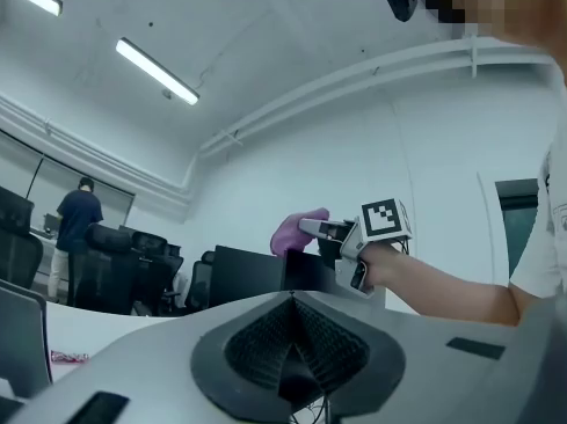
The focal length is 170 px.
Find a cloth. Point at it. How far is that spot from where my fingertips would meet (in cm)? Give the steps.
Where the fingertips would meet: pixel (303, 286), depth: about 11.0 cm
Cloth: pixel (290, 239), depth: about 35.1 cm
Ahead = object depth - fingertip depth = 35.1 - 11.0 = 24.1 cm
Right of the fingertips: about -1.1 cm
Down from the fingertips: about 1.5 cm
Straight-line distance = sqrt(ahead^2 + right^2 + down^2) = sqrt(24.1^2 + (-1.1)^2 + 1.5^2) = 24.2 cm
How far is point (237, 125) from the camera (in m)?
2.23
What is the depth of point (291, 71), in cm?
196.9
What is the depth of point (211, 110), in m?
2.62
